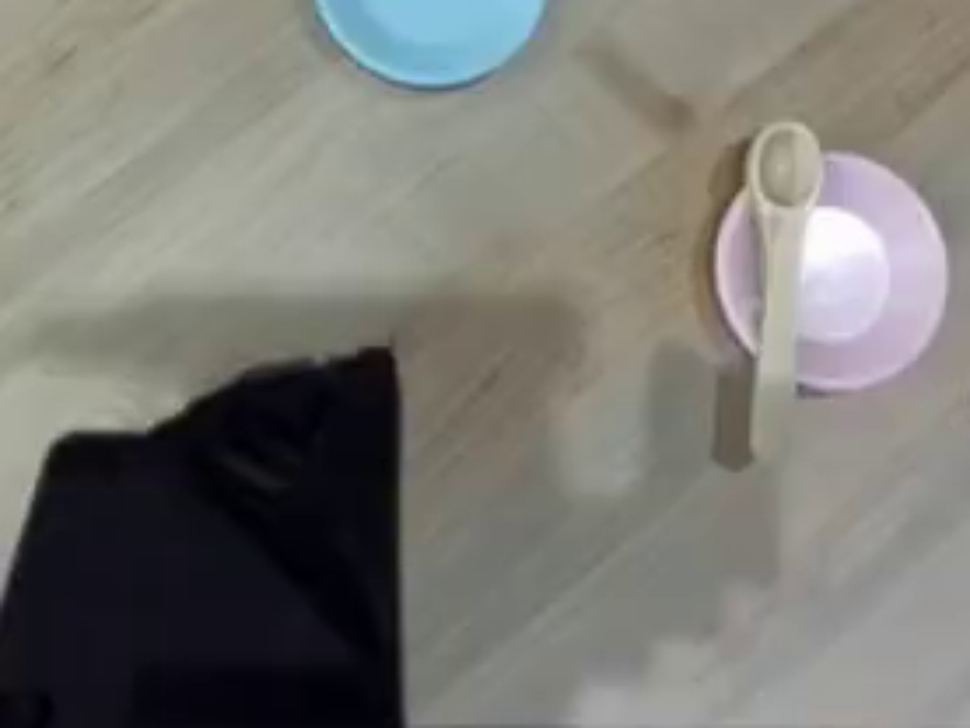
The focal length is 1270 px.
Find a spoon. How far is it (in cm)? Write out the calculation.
Location: (782, 152)
Endpoints: (784, 124), (784, 411)
Span in pixels = 411 - 124 = 287 px
True span ≈ 9.5 cm
Distance = focal length × true span / span in pixels = 1270 × 9.5 / 287 = 42.0 cm
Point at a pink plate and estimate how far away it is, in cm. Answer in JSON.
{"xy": [877, 264], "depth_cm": 42.9}
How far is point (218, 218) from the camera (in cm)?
41.8
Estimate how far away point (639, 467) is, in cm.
41.9
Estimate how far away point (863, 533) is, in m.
0.423
